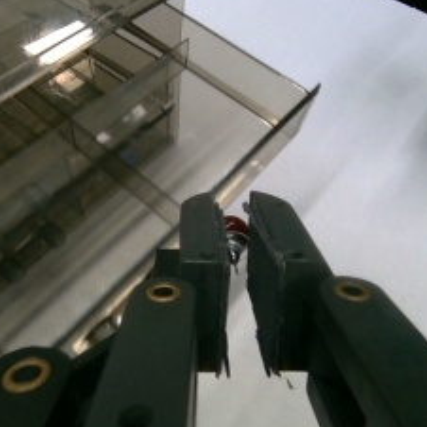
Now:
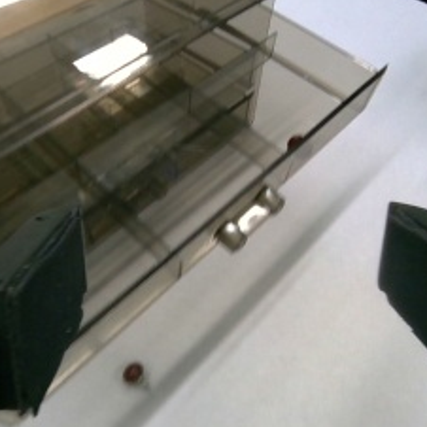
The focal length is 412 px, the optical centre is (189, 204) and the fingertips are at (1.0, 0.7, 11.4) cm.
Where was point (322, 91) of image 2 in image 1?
[249, 111]
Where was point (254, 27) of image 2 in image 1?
[163, 29]
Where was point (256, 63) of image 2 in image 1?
[170, 73]
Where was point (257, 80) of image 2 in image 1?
[176, 91]
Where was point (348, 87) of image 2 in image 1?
[279, 109]
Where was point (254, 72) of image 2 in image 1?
[170, 83]
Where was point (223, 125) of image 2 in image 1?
[139, 146]
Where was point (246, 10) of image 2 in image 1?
[151, 9]
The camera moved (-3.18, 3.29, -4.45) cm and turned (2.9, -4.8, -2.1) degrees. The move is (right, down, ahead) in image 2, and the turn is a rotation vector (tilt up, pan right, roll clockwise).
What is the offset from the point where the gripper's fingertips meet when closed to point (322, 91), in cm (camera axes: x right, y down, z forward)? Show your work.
Same point in image 1: (249, 111)
Lens distortion: small
With the camera's turn undone = (249, 111) rotated by (-2.9, 4.8, 2.1) degrees = (287, 134)
Disparity in y = 134 - 91 = 43 px
Pixels from centre = 134 - 204 = -70 px
Depth = (focal length · move down - pixels from centre · move ahead) / disparity = (412 · 3.29 - (-70) · (-4.45)) / 43 = (1355.48 - 311.5) / 43 = 1043.98 / 43 = 24.3 cm
Right of the camera = (x - centre x) · depth / focal length = (322 - 189) · 24.3 / 412 = 7.8 cm
Down from the camera = (y - centre y) · depth / focal length = (91 - 204) · 24.3 / 412 = -6.7 cm
From the fingertips = (right, down, depth) - fingertips = (7.8, -6.7, 24.3) - (1.0, 0.7, 11.4) = (6.8, -7.4, 12.9) cm
If I closed now, would that point be between the fingertips? no
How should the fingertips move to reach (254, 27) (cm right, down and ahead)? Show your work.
Same point in image 1: (163, 29)
Lens distortion: small
With the camera's turn undone = (163, 29) rotated by (-2.9, 4.8, 2.1) degrees = (204, 53)
Disparity in x = 204 - 254 = -50 px
Pixels from centre = 204 - 189 = 15 px
Depth = (focal length · move right - pixels from centre · move ahead) / disparity = (412 · (-3.18) - 15 · (-4.45)) / (-50) = (-1310.16 - (-66.75)) / (-50) = -1243.41 / (-50) = 24.9 cm
Right of the camera = (x - centre x) · depth / focal length = (254 - 189) · 24.9 / 412 = 3.9 cm
Down from the camera = (y - centre y) · depth / focal length = (27 - 204) · 24.9 / 412 = -10.7 cm
From the fingertips = (right, down, depth) - fingertips = (3.9, -10.7, 24.9) - (1.0, 0.7, 11.4) = (2.9, -11.4, 13.5) cm
If I closed now, would that point be between the fingertips? no
